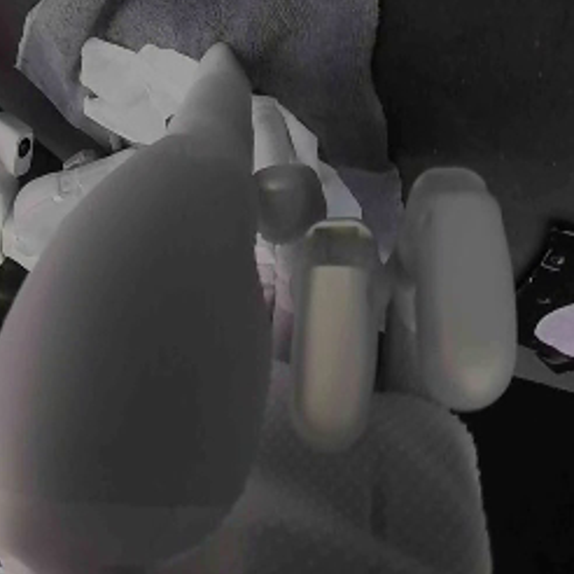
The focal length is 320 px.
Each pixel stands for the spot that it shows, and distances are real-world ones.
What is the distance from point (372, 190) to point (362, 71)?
52 millimetres

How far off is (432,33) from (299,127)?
66mm

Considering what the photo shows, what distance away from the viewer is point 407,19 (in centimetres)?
6.8

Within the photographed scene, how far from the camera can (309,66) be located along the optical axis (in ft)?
0.316

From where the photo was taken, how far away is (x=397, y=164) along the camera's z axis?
122 millimetres

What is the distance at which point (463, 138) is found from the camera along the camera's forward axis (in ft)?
0.310

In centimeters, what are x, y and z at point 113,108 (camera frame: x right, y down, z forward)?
(-11.1, -9.1, 16.9)

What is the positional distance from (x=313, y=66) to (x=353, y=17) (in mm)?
23

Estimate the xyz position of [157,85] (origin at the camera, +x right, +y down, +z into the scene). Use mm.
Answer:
(-65, -83, 139)

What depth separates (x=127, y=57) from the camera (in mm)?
122

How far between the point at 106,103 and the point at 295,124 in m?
0.133

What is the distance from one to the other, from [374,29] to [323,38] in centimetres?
1.7

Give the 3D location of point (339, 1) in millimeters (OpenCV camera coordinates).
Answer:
(18, -60, 72)

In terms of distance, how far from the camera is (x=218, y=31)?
96 mm

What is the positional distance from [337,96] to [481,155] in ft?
0.175

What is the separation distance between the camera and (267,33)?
9.0 centimetres

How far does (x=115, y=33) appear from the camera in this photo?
11.0 cm

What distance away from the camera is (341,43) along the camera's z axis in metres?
0.084
